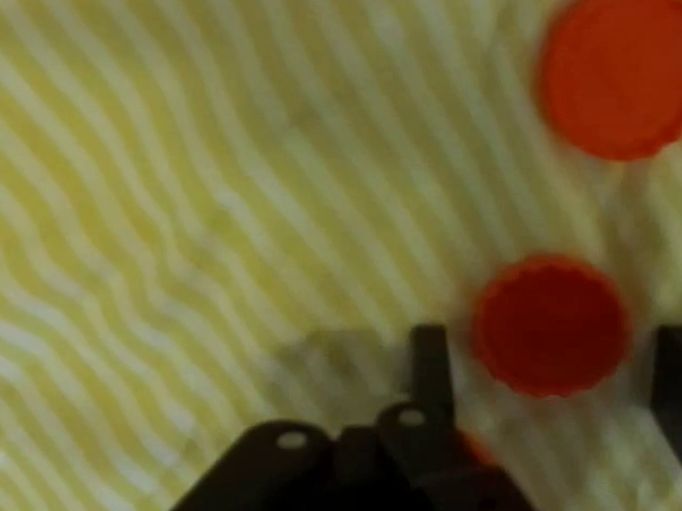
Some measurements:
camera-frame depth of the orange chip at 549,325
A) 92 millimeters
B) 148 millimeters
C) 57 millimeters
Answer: B)
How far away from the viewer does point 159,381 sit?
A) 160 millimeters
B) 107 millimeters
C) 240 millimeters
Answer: A)
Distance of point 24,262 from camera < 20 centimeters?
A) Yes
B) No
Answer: A)
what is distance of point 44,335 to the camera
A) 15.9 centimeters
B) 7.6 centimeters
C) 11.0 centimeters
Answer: A)
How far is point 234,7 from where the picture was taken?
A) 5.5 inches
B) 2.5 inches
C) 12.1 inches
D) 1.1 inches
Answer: A)
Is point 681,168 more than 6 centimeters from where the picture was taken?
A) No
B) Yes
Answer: B)
